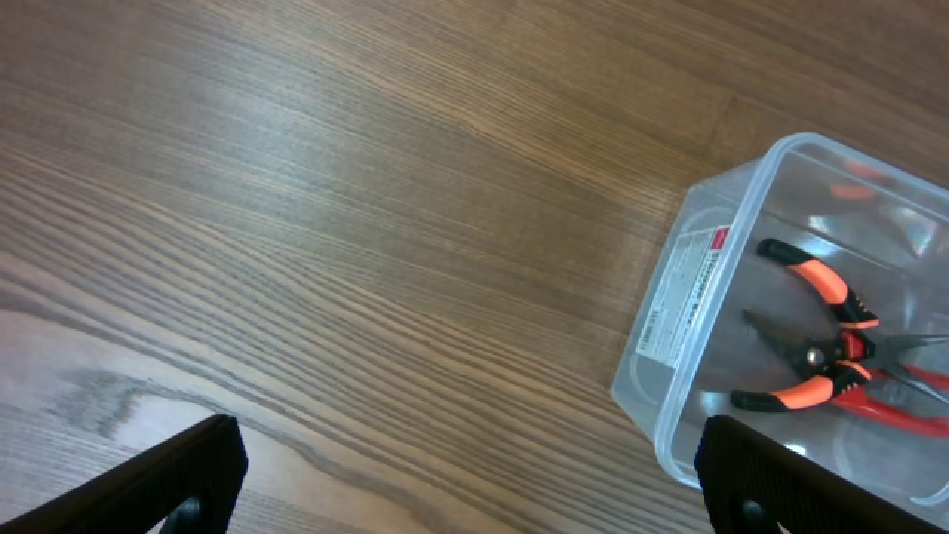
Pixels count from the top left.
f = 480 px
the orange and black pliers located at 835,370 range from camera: 32.0 centimetres
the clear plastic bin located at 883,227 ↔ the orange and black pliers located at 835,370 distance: 11.3 centimetres
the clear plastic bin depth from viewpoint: 34.3 centimetres
